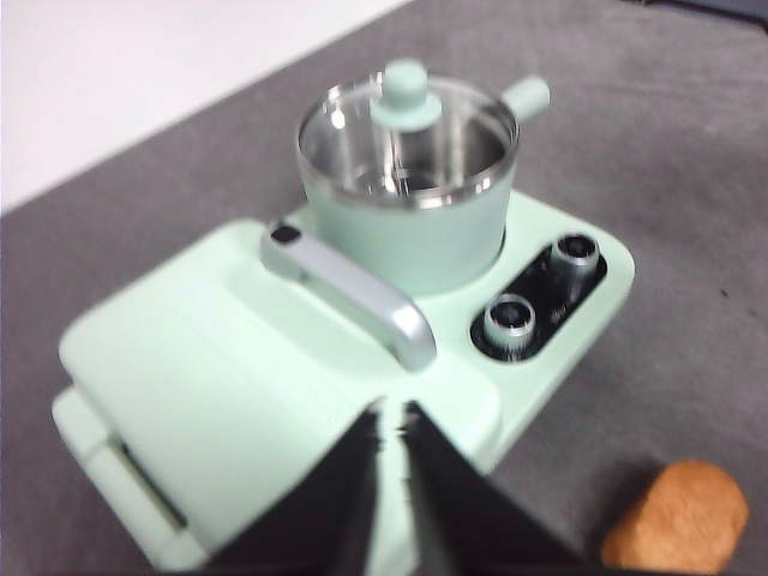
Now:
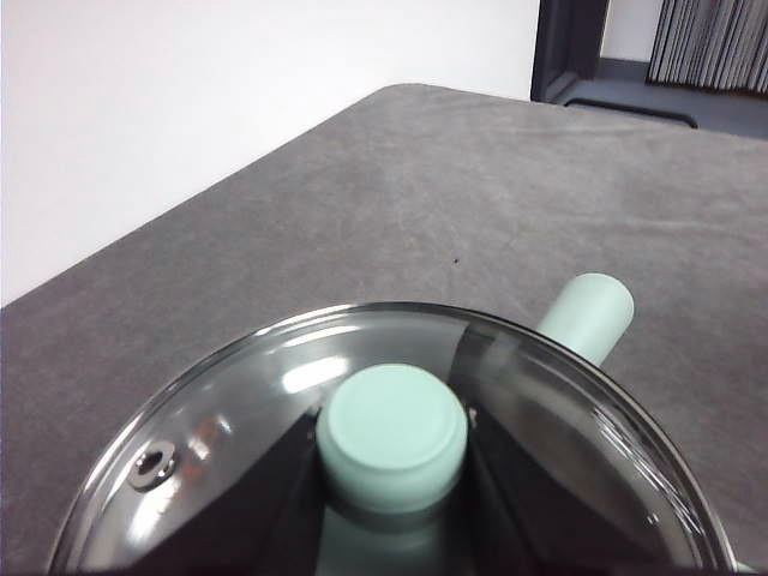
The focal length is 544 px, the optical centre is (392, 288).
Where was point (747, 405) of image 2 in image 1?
[638, 186]
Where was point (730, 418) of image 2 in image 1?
[624, 190]
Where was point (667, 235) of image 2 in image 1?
[640, 93]
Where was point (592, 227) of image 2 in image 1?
[588, 85]
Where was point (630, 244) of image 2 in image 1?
[611, 97]
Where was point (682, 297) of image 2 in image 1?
[630, 130]
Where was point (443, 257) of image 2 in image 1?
hidden
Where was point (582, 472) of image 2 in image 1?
[485, 139]
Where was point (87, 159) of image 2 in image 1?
[253, 15]
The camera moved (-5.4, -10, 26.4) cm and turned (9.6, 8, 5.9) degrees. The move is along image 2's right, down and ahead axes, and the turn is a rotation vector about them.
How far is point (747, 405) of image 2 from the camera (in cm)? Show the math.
Match in image 1: (638, 186)
Lens distortion: small
With the camera's turn undone = (638, 186) rotated by (-9.6, -8, -5.9) degrees = (541, 262)
Parallax in x = 541 - 747 = -206 px
Pixels from centre = 541 - 392 = 149 px
Depth = (focal length * move right - pixels from centre * move ahead) / parallax = (544 * (-5.4) - 149 * 26.4) / (-206) = (-2937.6 - 3933.6) / (-206) = -6871.2 / (-206) = 33.4 cm
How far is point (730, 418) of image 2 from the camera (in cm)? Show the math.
Match in image 1: (624, 190)
Lens distortion: small
With the camera's turn undone = (624, 190) rotated by (-9.6, -8, -5.9) degrees = (530, 267)
Parallax in x = 530 - 730 = -200 px
Pixels from centre = 530 - 392 = 138 px
Depth = (focal length * move right - pixels from centre * move ahead) / parallax = (544 * (-5.4) - 138 * 26.4) / (-200) = (-2937.6 - 3643.2) / (-200) = -6580.8 / (-200) = 32.9 cm
